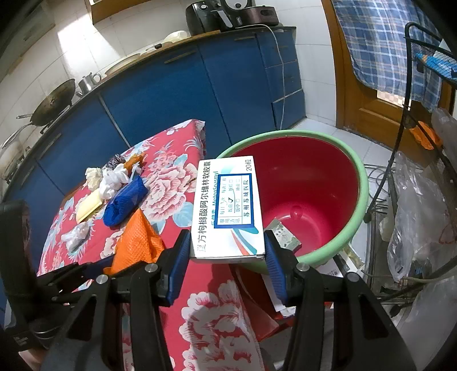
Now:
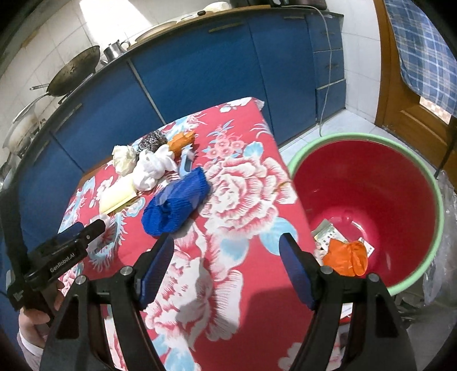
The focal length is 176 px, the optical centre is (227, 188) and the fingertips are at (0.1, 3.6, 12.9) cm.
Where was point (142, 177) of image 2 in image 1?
[105, 188]
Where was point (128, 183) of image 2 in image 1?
[96, 195]
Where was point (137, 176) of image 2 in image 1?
[101, 189]
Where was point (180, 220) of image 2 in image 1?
[124, 211]
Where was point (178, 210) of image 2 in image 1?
[122, 204]
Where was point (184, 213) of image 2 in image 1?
[127, 206]
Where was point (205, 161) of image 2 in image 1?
[148, 173]
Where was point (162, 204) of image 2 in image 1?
[113, 202]
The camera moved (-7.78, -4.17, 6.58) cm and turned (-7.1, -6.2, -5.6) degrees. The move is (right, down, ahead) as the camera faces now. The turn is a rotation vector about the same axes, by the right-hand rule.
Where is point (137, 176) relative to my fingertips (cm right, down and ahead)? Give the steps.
Match in image 1: (101, 189)
Lens distortion: too large to triangulate
Depth by eye ≈ 23.4 cm
Right of the camera ≈ -13.2 cm
Down from the camera ≈ -1.7 cm
Offset = (right, down, depth) − fingertips = (-13.2, -1.7, 23.4) − (0.1, 3.6, 12.9) = (-13.3, -5.3, 10.5) cm
Is that point where the fingertips would close? no
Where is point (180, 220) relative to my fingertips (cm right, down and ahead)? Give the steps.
Match in image 1: (124, 211)
Lens distortion: large, but it has little effect on this depth
With the camera's turn undone = (124, 211) rotated by (7.1, 6.2, 5.6) degrees = (148, 180)
Parallax in y = 180 − 220 = -40 px
Pixels from centre = 180 − 188 = -8 px
Depth = (focal length × move down − pixels from centre × move ahead) / parallax = (176 × (-4.17) − (-8) × 6.58) / (-40) = (-733.92 − (-52.64)) / (-40) = -681.28 / (-40) = 17.0 cm
Right of the camera ≈ -4.7 cm
Down from the camera ≈ 3.2 cm
Offset = (right, down, depth) − fingertips = (-4.7, 3.2, 17.0) − (0.1, 3.6, 12.9) = (-4.8, -0.4, 4.1) cm
Is that point where the fingertips would close? no
